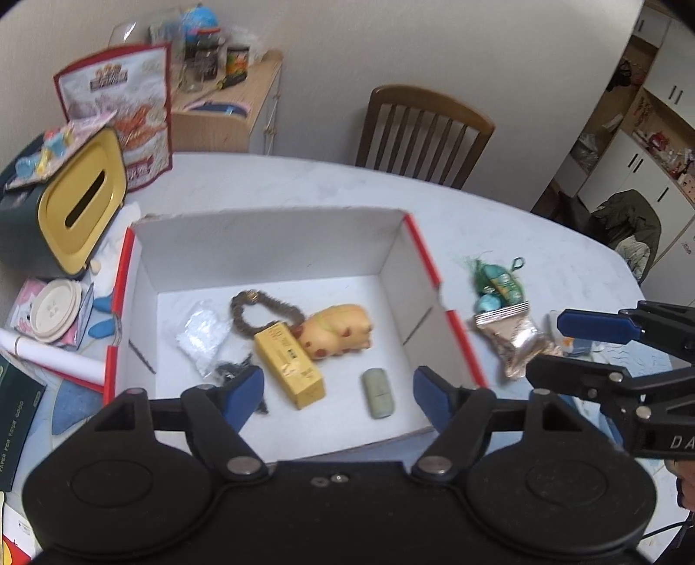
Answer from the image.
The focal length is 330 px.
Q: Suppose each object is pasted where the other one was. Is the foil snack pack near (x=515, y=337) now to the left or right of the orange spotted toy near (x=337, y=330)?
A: left
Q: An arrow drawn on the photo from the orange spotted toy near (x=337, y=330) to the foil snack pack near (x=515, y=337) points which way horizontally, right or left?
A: right
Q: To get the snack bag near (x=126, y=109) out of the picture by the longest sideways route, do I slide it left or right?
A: right
